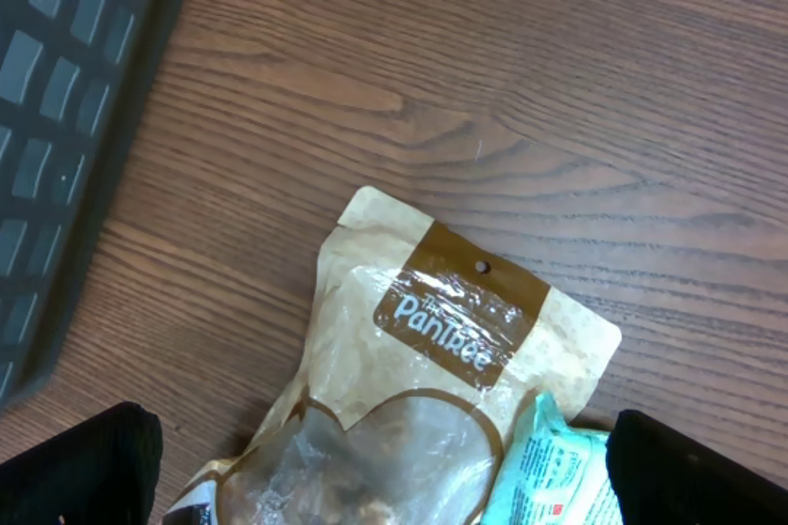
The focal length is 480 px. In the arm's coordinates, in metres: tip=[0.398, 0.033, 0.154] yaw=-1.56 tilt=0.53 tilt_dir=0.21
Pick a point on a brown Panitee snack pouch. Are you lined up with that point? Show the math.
Brown Panitee snack pouch: at (447, 336)
Going straight down, the gripper lands at: (409, 349)
Gap right in the picture ≈ 0.018 m
Gap up in the picture ≈ 0.007 m
Picture right, in the arm's axes = (cos(yaw), sin(yaw)) = (cos(-1.56), sin(-1.56)) = (0.011, -1.000)
Picture up, in the arm's axes = (-sin(yaw), cos(yaw)) = (1.000, 0.011)
Move = gap right × picture right + gap up × picture up = 0.018 × (0.011, -1.000) + 0.007 × (1.000, 0.011) = (0.007, -0.018) m
New position = tip + move = (0.398, 0.033) + (0.007, -0.018) = (0.405, 0.015) m
Distance to move = √(0.007² + (-0.018)²) = 0.019 m
Lined up (within 0.02 m)? 0.019 < 0.02, so yes
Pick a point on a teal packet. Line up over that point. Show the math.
Teal packet: at (550, 490)
Going straight down, the gripper lands at: (409, 349)
Gap right in the picture ≈ 0.064 m
Gap up in the picture ≈ -0.061 m
Picture right, in the arm's axes = (cos(yaw), sin(yaw)) = (cos(-1.56), sin(-1.56)) = (0.011, -1.000)
Picture up, in the arm's axes = (-sin(yaw), cos(yaw)) = (1.000, 0.011)
Move = gap right × picture right + gap up × picture up = 0.064 × (0.011, -1.000) + (-0.061) × (1.000, 0.011) = (-0.060, -0.065) m
New position = tip + move = (0.398, 0.033) + (-0.060, -0.065) = (0.338, -0.032) m
Distance to move = √((-0.060)² + (-0.065)²) = 0.088 m
Lined up already (within 0.02 m)? 0.088 ≥ 0.02, so no
